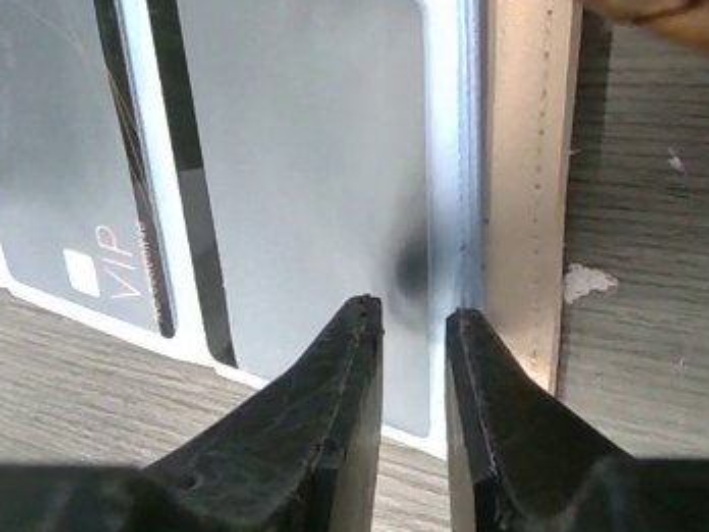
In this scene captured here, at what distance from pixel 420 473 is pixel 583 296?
0.06 meters

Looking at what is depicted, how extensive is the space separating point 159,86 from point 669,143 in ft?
0.30

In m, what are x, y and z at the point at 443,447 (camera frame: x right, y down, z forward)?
(0.017, 0.035, 0.170)

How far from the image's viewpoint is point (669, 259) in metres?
0.13

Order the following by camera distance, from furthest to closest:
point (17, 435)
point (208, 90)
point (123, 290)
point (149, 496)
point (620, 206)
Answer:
point (17, 435) → point (123, 290) → point (208, 90) → point (620, 206) → point (149, 496)

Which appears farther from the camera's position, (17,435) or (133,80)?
(17,435)

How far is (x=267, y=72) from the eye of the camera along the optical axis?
0.493 feet

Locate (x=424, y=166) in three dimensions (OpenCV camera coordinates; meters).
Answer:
(0.012, -0.016, 0.141)

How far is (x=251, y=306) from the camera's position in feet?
0.59

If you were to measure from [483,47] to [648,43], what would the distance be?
0.02 metres

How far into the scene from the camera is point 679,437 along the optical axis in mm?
145

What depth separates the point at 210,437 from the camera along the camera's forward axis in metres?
0.09

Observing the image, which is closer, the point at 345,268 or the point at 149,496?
the point at 149,496

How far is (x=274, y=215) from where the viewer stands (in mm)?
165

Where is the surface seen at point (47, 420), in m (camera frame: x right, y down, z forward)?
(-0.090, 0.045, 0.270)

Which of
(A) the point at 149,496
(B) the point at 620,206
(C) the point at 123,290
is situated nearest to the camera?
(A) the point at 149,496

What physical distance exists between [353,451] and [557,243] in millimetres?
54

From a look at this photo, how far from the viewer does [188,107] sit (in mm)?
164

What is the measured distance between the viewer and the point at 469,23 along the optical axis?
126mm

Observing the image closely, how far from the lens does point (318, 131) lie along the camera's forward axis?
15.0cm

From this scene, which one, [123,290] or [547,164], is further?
[123,290]

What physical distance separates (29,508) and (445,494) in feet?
0.52

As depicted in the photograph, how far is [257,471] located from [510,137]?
0.07 metres
